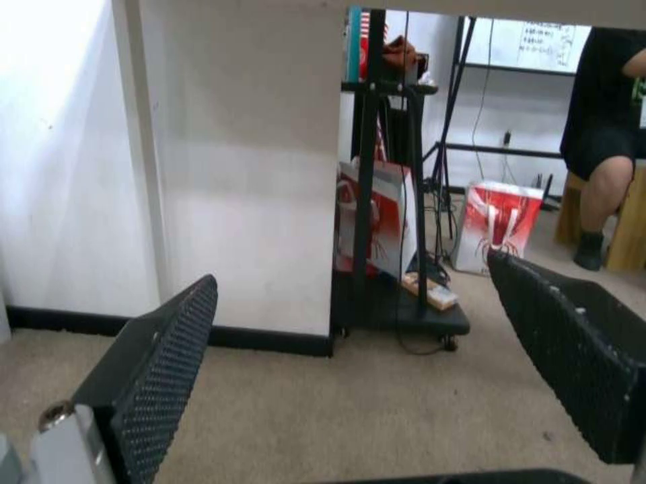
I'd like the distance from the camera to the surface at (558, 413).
82.8cm
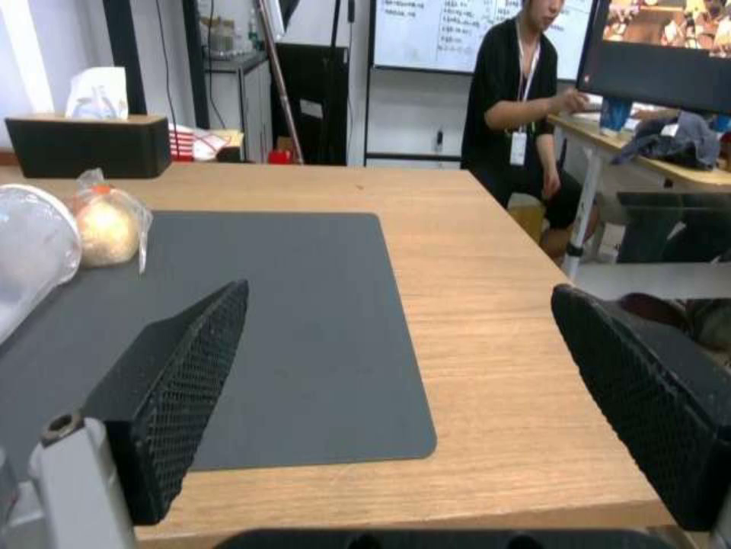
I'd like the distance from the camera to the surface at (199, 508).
23.6cm
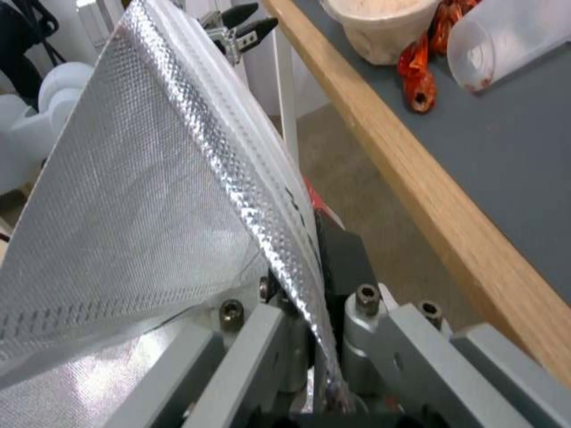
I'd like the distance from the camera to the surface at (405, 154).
27.5cm
